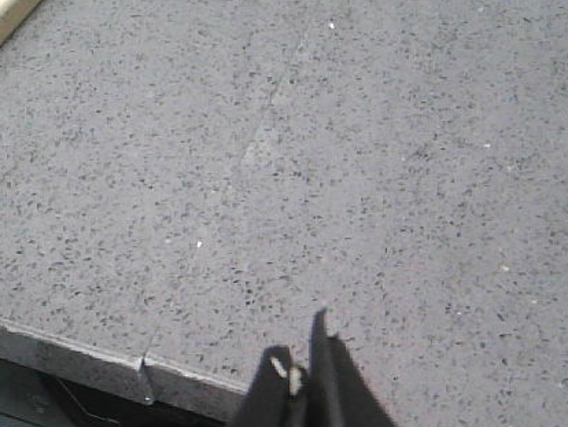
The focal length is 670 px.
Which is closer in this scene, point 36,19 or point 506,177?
point 506,177

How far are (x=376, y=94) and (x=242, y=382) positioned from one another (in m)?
0.177

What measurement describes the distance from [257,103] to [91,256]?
11.9 cm

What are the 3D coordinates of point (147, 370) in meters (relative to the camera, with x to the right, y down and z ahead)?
(-0.055, 0.063, 0.273)

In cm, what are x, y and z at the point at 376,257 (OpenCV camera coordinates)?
(4.1, 2.0, 30.0)

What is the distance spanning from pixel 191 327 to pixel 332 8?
225 millimetres

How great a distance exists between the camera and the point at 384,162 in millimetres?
333

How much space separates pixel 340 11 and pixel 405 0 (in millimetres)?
42

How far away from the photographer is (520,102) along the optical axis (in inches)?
14.24

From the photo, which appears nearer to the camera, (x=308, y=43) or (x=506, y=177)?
(x=506, y=177)

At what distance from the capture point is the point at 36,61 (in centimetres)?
37.5

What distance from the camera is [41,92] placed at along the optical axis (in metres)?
0.360

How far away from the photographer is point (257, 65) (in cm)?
37.5

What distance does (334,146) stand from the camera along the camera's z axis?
0.340 meters

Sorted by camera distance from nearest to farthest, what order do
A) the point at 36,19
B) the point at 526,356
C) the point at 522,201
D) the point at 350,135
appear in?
the point at 526,356, the point at 522,201, the point at 350,135, the point at 36,19

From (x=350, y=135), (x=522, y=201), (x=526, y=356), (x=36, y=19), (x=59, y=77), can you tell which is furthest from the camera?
(x=36, y=19)

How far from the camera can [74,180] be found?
0.325 metres

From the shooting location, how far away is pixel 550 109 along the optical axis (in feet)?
1.178

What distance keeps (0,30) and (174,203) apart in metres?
0.155

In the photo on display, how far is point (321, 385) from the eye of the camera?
0.096 meters

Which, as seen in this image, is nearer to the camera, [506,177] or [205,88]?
[506,177]

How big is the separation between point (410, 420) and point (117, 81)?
231 millimetres

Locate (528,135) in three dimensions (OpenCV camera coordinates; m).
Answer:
(0.126, -0.040, 0.347)
